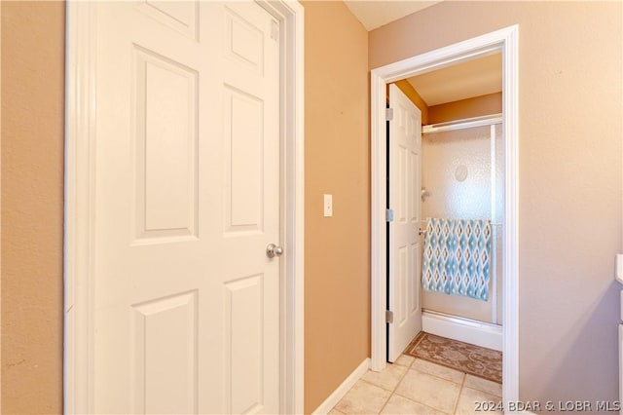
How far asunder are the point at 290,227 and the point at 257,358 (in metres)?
0.56

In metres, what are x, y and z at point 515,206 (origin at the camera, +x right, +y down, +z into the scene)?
(1.05, -0.01, 1.45)

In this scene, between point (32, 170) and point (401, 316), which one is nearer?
point (32, 170)

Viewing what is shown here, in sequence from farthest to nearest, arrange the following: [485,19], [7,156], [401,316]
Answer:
1. [401,316]
2. [485,19]
3. [7,156]

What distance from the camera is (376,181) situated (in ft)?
6.21

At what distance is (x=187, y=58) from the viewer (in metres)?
0.94

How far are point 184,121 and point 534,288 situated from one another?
1.75 metres

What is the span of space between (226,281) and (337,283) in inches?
28.5

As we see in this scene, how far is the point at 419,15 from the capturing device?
1752mm

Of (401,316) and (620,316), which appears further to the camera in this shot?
(401,316)

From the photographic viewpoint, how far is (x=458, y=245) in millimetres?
2326

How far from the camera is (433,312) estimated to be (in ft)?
8.30

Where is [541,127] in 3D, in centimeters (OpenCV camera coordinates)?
(114, -40, 140)

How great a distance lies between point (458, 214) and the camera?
8.07ft

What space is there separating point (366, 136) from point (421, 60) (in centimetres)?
55

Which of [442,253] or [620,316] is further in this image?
[442,253]

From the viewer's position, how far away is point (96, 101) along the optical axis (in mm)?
711

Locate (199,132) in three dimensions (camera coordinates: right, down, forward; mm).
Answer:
(-383, -257, 965)

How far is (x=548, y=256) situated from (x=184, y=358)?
166 cm

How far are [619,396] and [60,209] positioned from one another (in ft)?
6.88

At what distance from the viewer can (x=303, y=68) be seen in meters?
1.32

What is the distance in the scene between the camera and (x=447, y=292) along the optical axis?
90.8 inches

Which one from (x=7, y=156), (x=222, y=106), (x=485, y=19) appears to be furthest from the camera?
(x=485, y=19)
